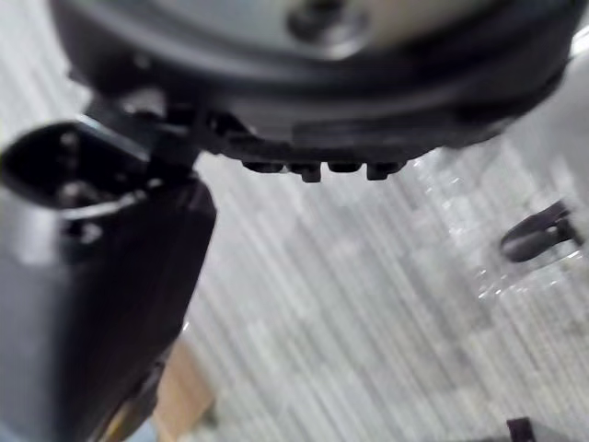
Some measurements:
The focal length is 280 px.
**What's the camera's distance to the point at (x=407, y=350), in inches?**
30.6 inches

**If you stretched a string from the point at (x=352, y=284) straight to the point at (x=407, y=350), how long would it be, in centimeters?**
23.4 centimeters

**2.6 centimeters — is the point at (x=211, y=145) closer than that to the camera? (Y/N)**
N

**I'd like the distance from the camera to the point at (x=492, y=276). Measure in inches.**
26.3 inches

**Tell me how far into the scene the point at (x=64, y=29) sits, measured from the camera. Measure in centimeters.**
4.3 centimeters

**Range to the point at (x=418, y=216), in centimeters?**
68.6 centimeters

